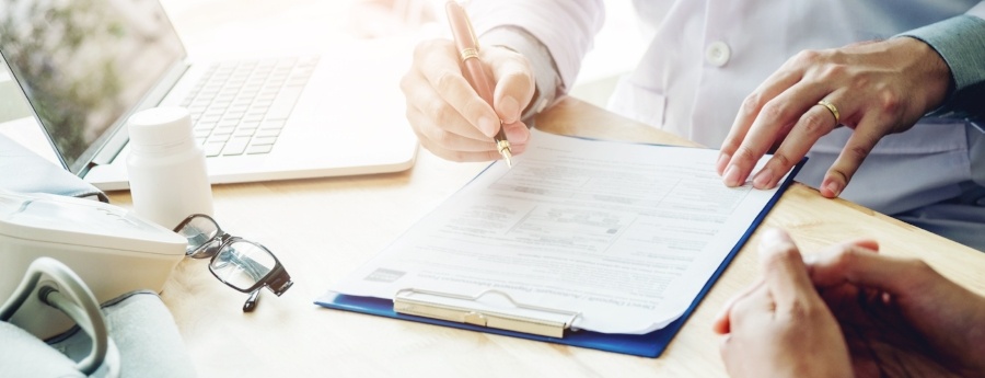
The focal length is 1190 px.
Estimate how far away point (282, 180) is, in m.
0.961
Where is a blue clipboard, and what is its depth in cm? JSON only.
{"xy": [572, 338], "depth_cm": 72.9}
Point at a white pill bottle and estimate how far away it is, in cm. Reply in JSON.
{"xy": [166, 167], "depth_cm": 84.2}
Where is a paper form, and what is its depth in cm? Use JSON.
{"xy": [578, 232], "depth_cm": 82.9}
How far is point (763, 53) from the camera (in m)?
1.068
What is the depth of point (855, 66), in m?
0.903
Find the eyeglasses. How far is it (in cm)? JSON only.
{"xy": [234, 259], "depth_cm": 83.8}
